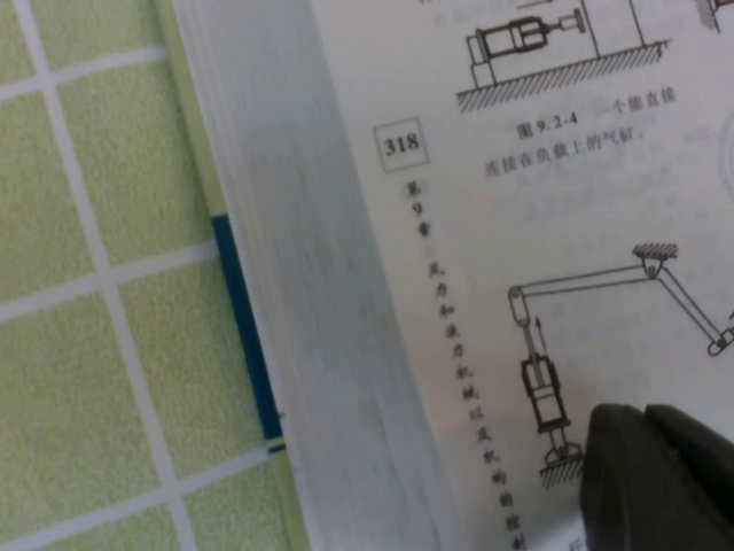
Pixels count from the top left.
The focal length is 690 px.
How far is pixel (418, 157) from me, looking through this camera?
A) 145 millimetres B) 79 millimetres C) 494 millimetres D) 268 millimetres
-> A
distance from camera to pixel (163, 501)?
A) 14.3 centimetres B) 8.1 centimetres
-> A
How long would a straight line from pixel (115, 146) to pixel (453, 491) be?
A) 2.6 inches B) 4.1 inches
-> B
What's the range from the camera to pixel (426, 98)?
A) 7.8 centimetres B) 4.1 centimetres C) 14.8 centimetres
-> C
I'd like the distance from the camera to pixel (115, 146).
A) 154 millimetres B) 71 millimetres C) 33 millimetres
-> A
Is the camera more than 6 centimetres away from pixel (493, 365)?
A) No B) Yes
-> B
